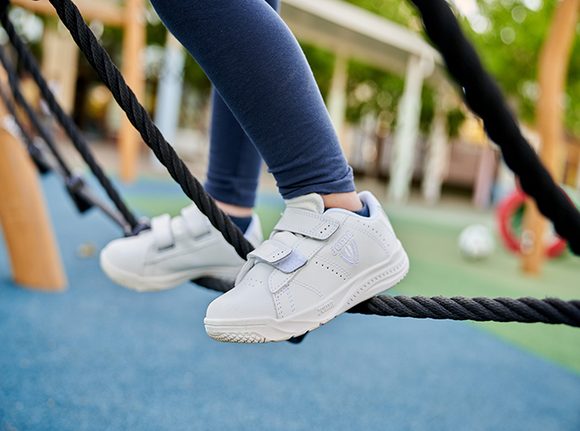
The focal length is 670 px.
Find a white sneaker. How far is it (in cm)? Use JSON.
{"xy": [309, 273], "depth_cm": 57.6}
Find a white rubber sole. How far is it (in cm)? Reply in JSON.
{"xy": [317, 311], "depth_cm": 56.9}
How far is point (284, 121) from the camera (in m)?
0.551
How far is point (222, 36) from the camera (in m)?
0.530
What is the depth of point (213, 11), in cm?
52.6
